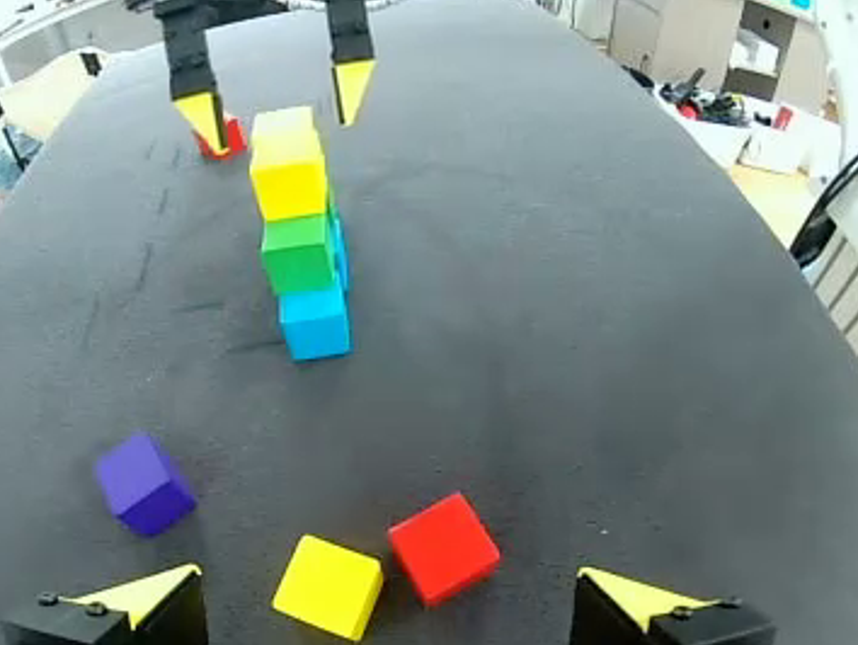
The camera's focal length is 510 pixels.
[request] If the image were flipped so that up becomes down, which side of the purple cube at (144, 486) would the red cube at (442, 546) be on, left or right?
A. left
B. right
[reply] B
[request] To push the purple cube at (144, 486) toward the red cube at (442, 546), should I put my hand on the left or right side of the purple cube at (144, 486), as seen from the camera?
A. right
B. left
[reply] B
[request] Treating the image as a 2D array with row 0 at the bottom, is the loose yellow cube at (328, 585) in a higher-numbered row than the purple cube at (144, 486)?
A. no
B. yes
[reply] A
